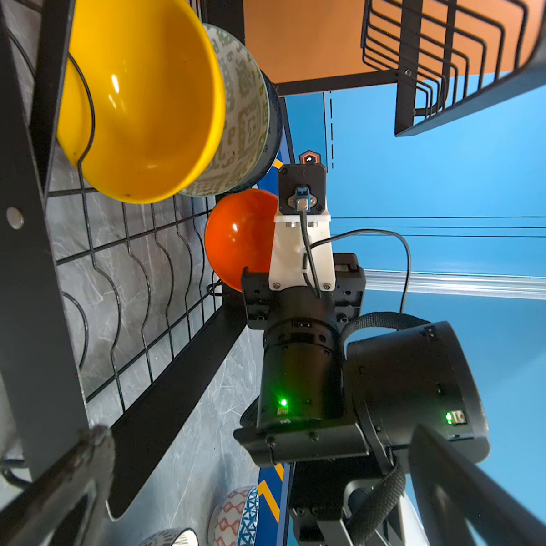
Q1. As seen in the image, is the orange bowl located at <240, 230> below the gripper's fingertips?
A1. no

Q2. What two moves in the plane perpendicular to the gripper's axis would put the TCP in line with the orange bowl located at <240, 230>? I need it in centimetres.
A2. 2.4 cm left, 3.6 cm down

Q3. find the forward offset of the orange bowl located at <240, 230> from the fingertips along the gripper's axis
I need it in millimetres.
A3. ~277 mm

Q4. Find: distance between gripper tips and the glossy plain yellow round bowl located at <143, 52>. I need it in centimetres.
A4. ~20.3 cm

